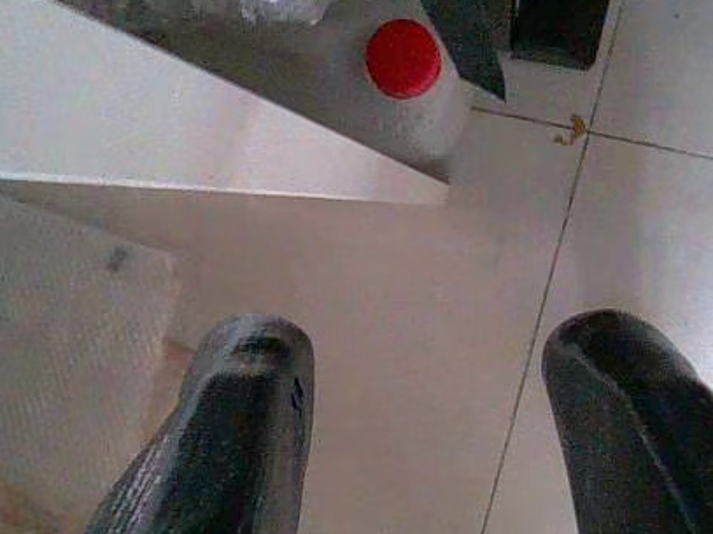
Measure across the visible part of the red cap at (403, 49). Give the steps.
True size: about 4.3 cm
Endpoints: (403, 18), (403, 98)
Size in the image = 98 - 18 = 80 px
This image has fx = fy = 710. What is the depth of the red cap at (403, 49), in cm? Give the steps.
Depth = focal length * true size / size in the image = 710 * 4.3 / 80 = 38.2 cm
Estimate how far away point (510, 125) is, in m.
0.635
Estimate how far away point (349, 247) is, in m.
0.678
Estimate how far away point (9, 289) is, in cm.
76.3
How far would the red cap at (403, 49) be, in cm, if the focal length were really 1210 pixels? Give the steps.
Depth = focal length * true size / size in the image = 1210 * 4.3 / 80 = 65.0 cm
